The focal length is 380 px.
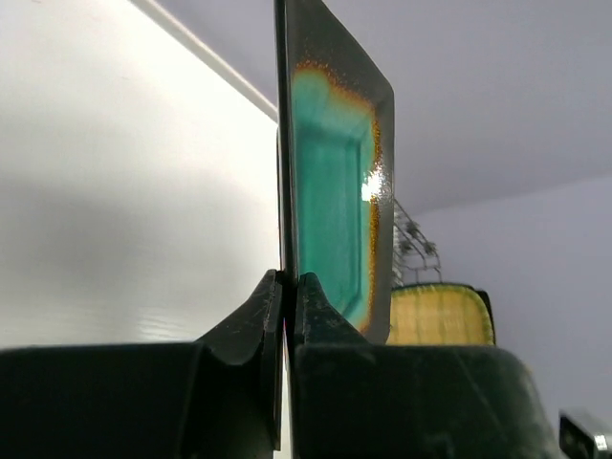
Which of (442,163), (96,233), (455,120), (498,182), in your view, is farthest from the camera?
(498,182)

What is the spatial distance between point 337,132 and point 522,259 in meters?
0.87

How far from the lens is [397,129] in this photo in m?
0.68

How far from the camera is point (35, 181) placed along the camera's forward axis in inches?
10.56

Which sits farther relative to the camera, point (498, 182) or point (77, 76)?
point (498, 182)

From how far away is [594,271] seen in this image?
798 mm

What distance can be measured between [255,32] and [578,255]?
0.81 m

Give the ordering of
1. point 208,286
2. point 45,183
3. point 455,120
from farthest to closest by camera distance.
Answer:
point 455,120 > point 208,286 > point 45,183

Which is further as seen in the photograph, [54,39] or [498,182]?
[498,182]

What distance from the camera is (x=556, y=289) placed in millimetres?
825

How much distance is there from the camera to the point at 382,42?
19.34 inches

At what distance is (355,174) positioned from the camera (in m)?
0.19

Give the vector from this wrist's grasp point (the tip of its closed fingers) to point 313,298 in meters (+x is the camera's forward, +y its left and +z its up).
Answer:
(-0.041, -0.007, -0.002)

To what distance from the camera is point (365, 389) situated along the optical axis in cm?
3.1

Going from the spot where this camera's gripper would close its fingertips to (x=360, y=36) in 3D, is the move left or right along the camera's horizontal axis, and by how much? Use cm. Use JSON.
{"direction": "right", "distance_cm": 7.3}

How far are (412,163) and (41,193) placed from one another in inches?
26.63

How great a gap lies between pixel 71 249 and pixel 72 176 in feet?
0.19

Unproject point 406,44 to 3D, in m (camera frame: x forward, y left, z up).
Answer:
(0.495, -0.131, 0.254)

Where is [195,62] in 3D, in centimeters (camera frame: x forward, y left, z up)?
(44.2, 13.5, 20.5)

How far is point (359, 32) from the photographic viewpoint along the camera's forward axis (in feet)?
1.58

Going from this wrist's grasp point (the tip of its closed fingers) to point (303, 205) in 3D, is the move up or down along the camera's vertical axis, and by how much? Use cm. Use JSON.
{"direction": "up", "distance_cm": 2.8}

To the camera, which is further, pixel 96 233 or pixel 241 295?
pixel 241 295

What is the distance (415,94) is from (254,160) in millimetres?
282

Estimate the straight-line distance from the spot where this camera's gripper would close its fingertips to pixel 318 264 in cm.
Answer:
1.3

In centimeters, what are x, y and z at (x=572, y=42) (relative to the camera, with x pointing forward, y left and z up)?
(49.0, -34.9, 25.5)

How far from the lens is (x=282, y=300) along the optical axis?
110 millimetres

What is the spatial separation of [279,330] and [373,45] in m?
0.50
